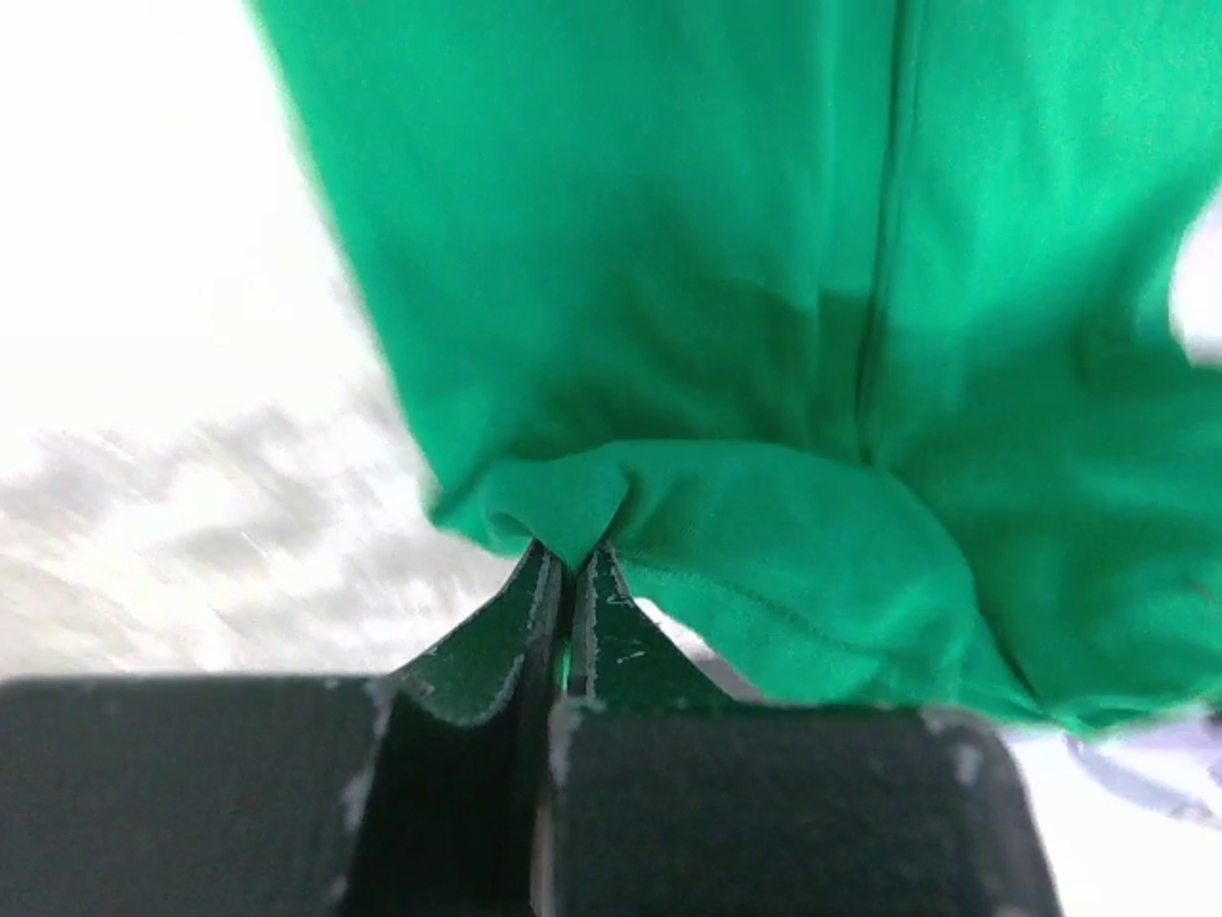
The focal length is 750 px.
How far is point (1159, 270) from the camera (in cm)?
19.6
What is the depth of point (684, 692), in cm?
7.9
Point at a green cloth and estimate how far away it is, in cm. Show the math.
Position in the image: (770, 295)
Edges: (390, 365), (1188, 365)
Size in pixels = 1188 - 390 = 798 px
Physical size: about 20.7 cm
Distance from the camera = focal length * physical size / size in pixels = 750 * 20.7 / 798 = 19.5 cm
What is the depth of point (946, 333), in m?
0.196
